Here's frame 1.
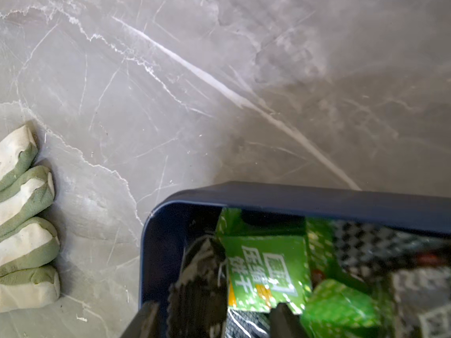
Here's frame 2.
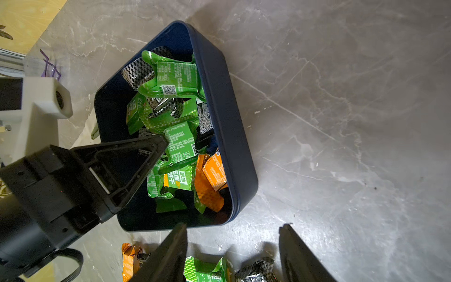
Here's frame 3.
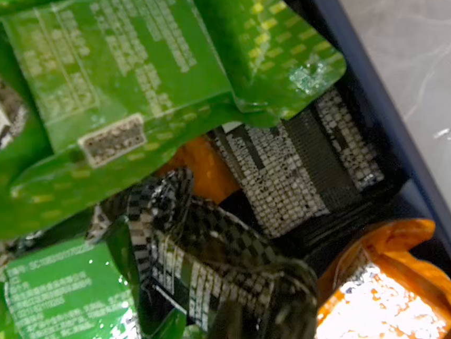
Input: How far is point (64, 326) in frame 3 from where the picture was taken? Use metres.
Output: 0.109
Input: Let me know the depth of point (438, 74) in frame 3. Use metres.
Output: 0.105
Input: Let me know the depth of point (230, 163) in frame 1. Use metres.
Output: 0.164
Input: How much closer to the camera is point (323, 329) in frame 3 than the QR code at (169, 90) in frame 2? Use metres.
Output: 0.063
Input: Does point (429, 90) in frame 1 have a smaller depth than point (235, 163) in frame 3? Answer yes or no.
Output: No.
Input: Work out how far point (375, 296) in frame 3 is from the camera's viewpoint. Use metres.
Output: 0.108
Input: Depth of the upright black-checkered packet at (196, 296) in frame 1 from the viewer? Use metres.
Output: 0.100
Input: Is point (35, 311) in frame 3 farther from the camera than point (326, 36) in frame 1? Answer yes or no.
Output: No.
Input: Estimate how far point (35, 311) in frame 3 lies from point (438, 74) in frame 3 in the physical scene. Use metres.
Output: 0.134
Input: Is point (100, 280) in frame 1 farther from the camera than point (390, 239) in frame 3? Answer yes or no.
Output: Yes.
